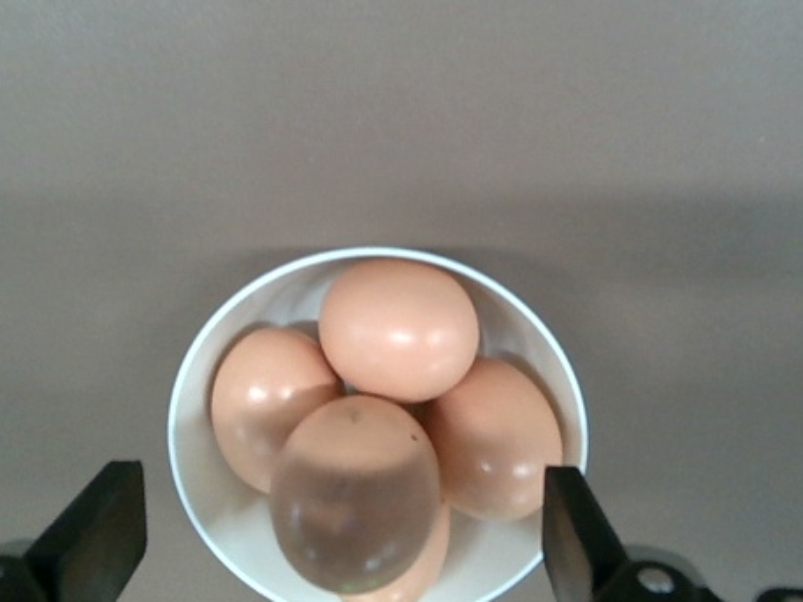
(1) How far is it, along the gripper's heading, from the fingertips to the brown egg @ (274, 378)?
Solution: 2.9 cm
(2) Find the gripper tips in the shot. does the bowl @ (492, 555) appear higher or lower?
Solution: lower
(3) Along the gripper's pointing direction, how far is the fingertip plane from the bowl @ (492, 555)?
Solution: 3.4 cm
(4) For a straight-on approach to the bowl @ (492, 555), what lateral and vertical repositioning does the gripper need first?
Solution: right: 4.1 cm and down: 4.1 cm
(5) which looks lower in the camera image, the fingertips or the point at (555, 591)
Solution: the point at (555, 591)
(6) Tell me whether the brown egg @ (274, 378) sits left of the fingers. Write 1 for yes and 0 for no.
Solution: 1
